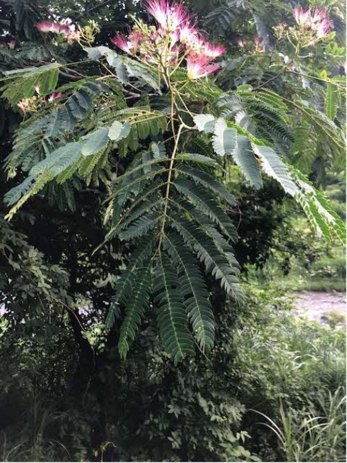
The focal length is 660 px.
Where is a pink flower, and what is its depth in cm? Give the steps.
Position in the image: (55, 27)
Edge pixels: (36, 25), (73, 29)
Apparent size = √((73 - 36)² + (29 - 25)²) = 37 px
True size ≈ 5.8 cm
Distance = focal length × true size / apparent size = 660 × 5.8 / 37 = 103.5 cm
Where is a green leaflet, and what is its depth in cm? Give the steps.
Position in the image: (192, 291)
Edge pixels: (172, 233), (210, 349)
Apparent size = √((210 - 172)² + (349 - 233)²) = 122 px
True size ≈ 12.5 cm
Distance = focal length × true size / apparent size = 660 × 12.5 / 122 = 67.6 cm
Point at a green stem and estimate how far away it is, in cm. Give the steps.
Position in the image: (169, 185)
Edge pixels: (159, 251), (181, 124)
Apparent size = √((181 - 159)² + (251 - 124)²) = 129 px
True size ≈ 13.7 cm
Distance = focal length × true size / apparent size = 660 × 13.7 / 129 = 70.1 cm
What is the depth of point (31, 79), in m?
0.84
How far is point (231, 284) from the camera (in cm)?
67.4
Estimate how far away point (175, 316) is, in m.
0.66
